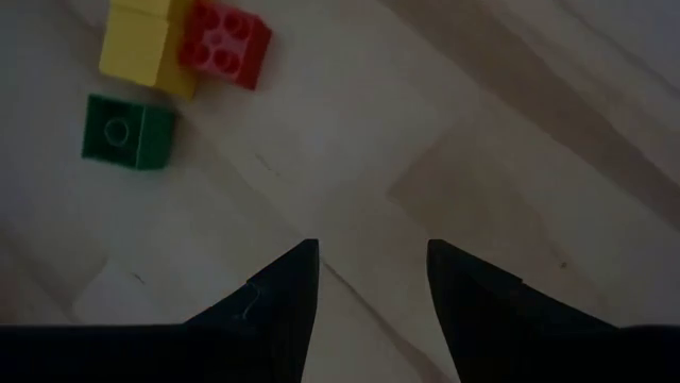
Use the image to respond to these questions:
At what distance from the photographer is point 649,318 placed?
157mm

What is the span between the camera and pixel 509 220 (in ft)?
0.536

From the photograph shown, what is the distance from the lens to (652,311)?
157mm

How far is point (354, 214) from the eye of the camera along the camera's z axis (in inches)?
6.87

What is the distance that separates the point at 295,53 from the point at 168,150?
85mm

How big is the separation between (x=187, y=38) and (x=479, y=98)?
13.9 centimetres

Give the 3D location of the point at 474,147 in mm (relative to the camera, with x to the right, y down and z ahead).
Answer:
(62, -22, 163)

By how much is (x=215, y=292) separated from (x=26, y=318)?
5.04 inches

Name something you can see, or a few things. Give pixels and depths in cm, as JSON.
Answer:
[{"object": "green brick", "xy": [129, 131], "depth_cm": 16.5}, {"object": "red brick", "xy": [224, 42], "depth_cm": 15.8}]

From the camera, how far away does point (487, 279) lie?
0.251 feet

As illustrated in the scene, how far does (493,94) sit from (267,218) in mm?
127

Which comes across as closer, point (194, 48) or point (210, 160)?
point (194, 48)

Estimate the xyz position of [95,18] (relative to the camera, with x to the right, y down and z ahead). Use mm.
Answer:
(-137, -96, 188)

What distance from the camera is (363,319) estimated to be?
0.583 feet

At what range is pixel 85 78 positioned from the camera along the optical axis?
192 mm

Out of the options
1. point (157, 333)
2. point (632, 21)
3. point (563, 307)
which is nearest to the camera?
point (157, 333)

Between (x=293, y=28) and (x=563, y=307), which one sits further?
(x=293, y=28)

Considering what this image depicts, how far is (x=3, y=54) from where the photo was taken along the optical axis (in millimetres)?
198
